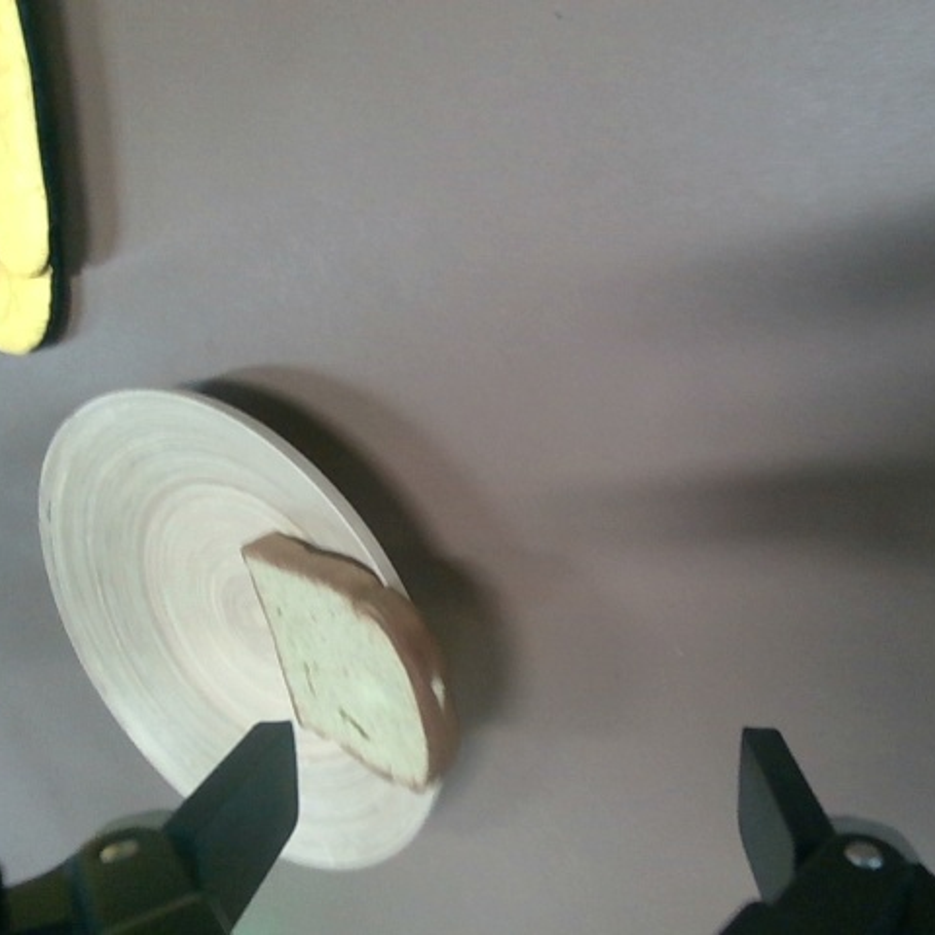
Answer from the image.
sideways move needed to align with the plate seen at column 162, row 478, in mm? About 221 millimeters left, I think.
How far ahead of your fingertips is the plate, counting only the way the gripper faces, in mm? 268 millimeters or so.
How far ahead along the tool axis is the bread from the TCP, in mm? Roughly 179 millimeters.
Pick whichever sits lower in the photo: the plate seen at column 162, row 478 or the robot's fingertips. In the photo, the robot's fingertips appear lower than the plate seen at column 162, row 478.
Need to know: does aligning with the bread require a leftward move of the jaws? yes
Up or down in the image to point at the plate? Up in the wrist-cam view.
